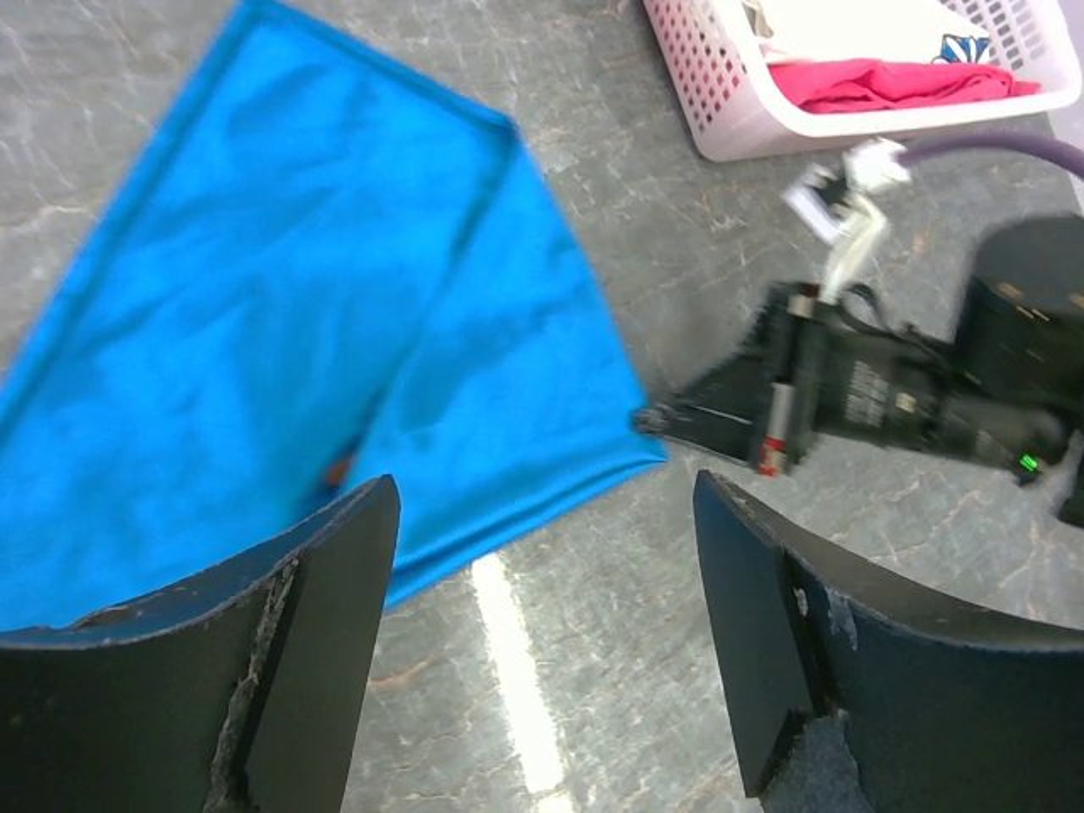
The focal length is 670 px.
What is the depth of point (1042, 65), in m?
0.526
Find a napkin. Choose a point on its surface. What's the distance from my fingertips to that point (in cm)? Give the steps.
Where the fingertips would meet: at (544, 492), depth ≈ 14.9 cm
Napkin: at (305, 305), depth ≈ 34.9 cm
Forward = object depth − fingertip depth = 34.9 − 14.9 = 20.0 cm
Right of the fingertips ≈ -12.8 cm
Down from the fingertips ≈ -7.3 cm
Straight-line distance = √(forward² + right² + down²) = √(20.0² + (-12.8)² + (-7.3)²) = 24.8 cm
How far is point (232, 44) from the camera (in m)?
0.358
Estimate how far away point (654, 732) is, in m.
0.380
